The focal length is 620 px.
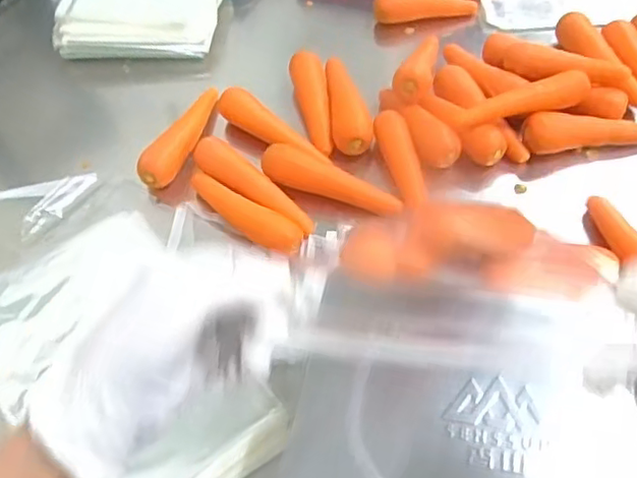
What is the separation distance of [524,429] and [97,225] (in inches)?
19.51

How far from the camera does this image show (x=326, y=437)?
1.466ft

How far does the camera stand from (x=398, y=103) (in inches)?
29.84

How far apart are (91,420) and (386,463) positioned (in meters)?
0.228

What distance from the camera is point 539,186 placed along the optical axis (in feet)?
2.404

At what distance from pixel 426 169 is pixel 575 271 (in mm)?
274

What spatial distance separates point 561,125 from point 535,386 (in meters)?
0.379

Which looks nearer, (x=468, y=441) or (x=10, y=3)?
(x=468, y=441)

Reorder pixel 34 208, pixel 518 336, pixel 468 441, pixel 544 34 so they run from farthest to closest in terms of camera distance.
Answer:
pixel 544 34, pixel 34 208, pixel 518 336, pixel 468 441

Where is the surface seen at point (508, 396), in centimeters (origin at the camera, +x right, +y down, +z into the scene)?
(14.2, 11.7, 45.9)

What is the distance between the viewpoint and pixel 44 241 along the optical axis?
68.4cm

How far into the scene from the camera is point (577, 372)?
0.460 meters

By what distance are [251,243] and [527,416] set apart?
1.141 ft

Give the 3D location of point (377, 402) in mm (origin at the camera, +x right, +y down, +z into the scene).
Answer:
(44, 122, 461)

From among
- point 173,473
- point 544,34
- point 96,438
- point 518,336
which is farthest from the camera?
point 544,34

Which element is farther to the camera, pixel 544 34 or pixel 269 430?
pixel 544 34

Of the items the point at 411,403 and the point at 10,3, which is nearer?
the point at 411,403

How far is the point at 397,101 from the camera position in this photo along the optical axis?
758 mm

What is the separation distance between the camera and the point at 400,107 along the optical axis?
2.490ft

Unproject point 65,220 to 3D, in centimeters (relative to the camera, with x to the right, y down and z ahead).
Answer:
(-28.8, -2.1, 70.1)

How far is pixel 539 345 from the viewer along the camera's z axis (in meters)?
0.480

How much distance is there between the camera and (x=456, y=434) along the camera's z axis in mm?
443

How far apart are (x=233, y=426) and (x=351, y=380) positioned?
0.472 ft
